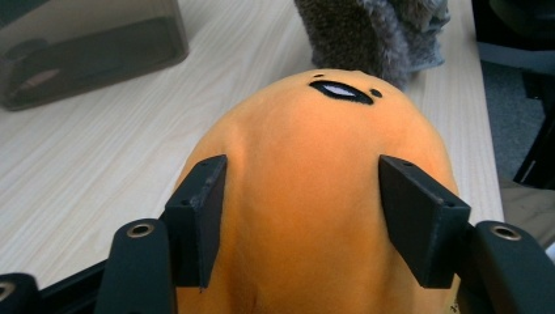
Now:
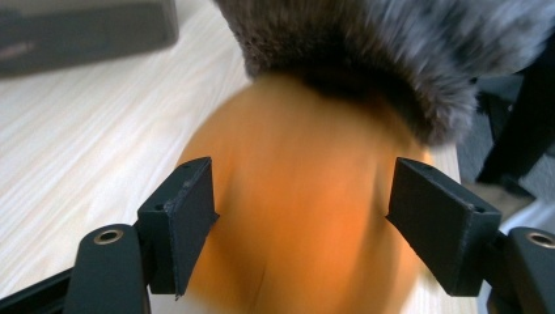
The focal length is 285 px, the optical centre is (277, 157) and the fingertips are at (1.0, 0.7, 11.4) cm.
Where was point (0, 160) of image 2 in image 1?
[22, 188]
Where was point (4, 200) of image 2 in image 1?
[25, 227]
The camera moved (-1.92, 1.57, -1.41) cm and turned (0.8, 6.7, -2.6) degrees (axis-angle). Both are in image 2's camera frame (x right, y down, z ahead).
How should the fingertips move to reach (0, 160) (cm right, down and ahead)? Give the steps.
In image 1: (22, 188)
Lens distortion: small
Corrected for the turn = (22, 188) rotated by (-0.8, -6.7, 2.6) degrees = (-47, 182)
Disparity in x = -47 − 0 = -47 px
Pixels from centre = -47 − 277 = -324 px
Depth = (focal length × move right − pixels from centre × move ahead) / disparity = (285 × (-1.92) − (-324) × (-1.41)) / (-47) = (-547.2 − 456.84) / (-47) = -1004.04 / (-47) = 21.4 cm
Right of the camera ≈ -21.0 cm
Down from the camera ≈ 0.2 cm
Offset = (right, down, depth) − fingertips = (-21.0, 0.2, 21.4) − (1.0, 0.7, 11.4) = (-22.0, -0.5, 10.0) cm
Between the fingers? no
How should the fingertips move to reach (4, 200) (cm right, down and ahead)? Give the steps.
In image 1: (25, 227)
Lens distortion: small
Corrected for the turn = (25, 227) rotated by (-0.8, -6.7, 2.6) degrees = (-46, 226)
Disparity in x = -46 − 4 = -50 px
Pixels from centre = -46 − 277 = -323 px
Depth = (focal length × move right − pixels from centre × move ahead) / disparity = (285 × (-1.92) − (-323) × (-1.41)) / (-50) = (-547.2 − 455.43) / (-50) = -1002.63 / (-50) = 20.1 cm
Right of the camera ≈ -19.4 cm
Down from the camera ≈ 3.1 cm
Offset = (right, down, depth) − fingertips = (-19.4, 3.1, 20.1) − (1.0, 0.7, 11.4) = (-20.4, 2.4, 8.7) cm
Between the fingers? no
